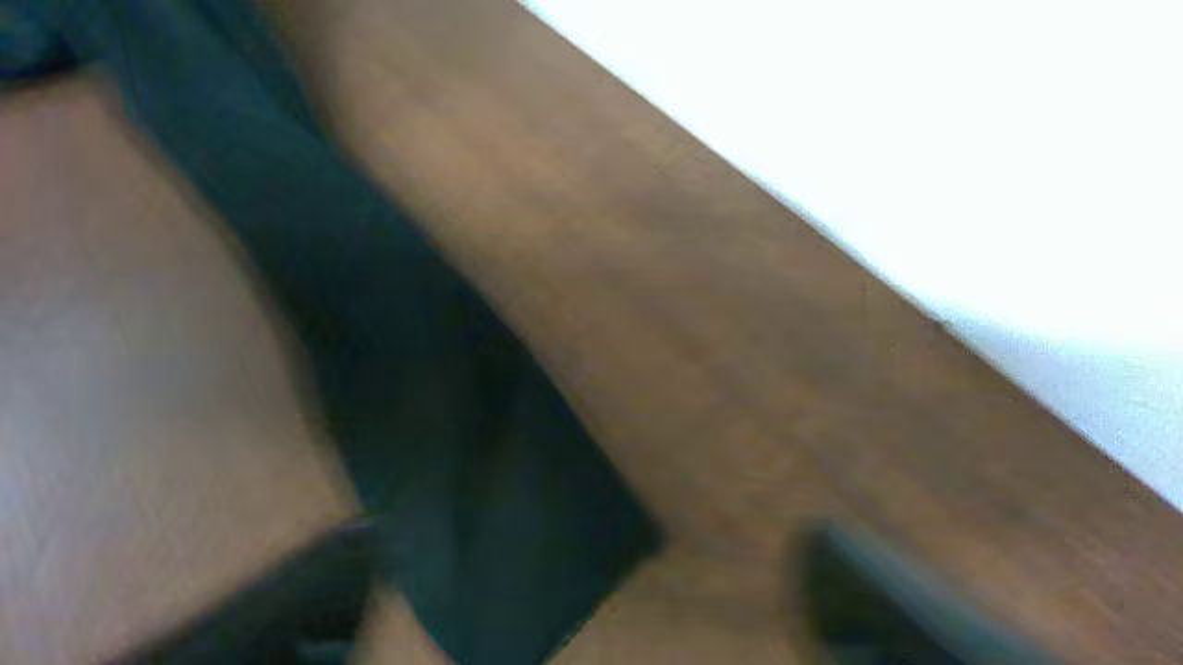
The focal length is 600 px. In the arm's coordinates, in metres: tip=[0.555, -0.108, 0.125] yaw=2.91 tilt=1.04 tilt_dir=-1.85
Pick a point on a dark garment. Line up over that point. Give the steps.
Dark garment: pixel (514, 527)
Where the gripper would land: (552, 646)
Gap right in the image ≈ -0.015 m
Gap up in the image ≈ 0.037 m
Image right, in the arm's axes = (cos(yaw), sin(yaw)) = (cos(2.91), sin(2.91)) = (-0.973, 0.230)
Image up, in the arm's axes = (-sin(yaw), cos(yaw)) = (-0.230, -0.973)
Move = gap right × image right + gap up × image up = -0.015 × (-0.973, 0.230) + 0.037 × (-0.230, -0.973) = (0.006, -0.039) m
New position = tip + move = (0.555, -0.108) + (0.006, -0.039) = (0.561, -0.147) m
Distance to move = √(0.006² + (-0.039)²) = 0.039 m
Lined up already (within 0.02 m)? 0.039 ≥ 0.02, so no
